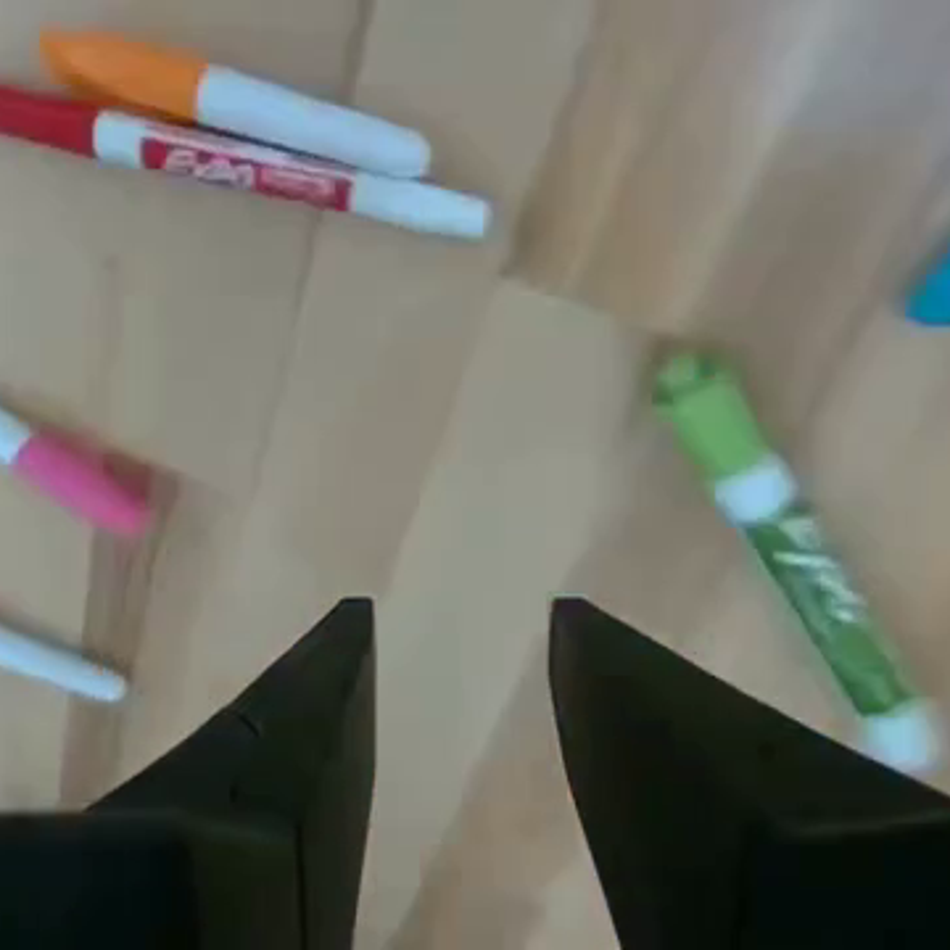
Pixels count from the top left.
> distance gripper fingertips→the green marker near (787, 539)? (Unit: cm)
12 cm.
